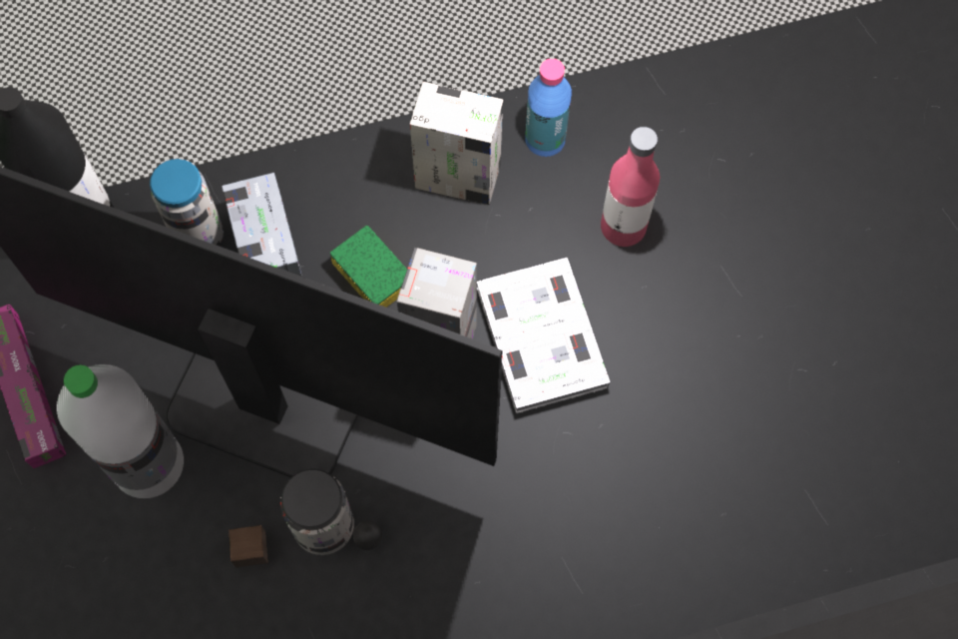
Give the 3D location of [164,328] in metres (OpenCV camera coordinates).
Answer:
(-0.364, 0.011, 1.581)

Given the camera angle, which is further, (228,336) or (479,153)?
(479,153)

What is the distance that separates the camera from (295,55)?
9.589ft

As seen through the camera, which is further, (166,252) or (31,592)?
(31,592)

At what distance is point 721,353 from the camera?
5.638 ft

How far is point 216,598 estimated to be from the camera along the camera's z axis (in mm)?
1603

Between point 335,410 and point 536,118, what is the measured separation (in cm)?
44.8

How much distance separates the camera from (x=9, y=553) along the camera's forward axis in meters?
1.622

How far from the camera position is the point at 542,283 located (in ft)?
5.674

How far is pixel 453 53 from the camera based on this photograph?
292.6 cm

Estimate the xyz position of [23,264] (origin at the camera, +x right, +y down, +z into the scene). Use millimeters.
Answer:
(-519, -63, 1558)

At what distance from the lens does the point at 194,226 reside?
1682 mm

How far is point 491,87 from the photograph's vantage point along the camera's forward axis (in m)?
2.895

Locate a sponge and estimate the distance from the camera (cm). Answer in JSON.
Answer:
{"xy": [369, 267], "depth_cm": 172.6}

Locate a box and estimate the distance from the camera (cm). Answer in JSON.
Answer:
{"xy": [26, 394], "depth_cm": 165.7}

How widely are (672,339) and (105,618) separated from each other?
764 mm

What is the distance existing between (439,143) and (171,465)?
0.503 meters

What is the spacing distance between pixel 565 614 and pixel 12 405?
2.326 feet
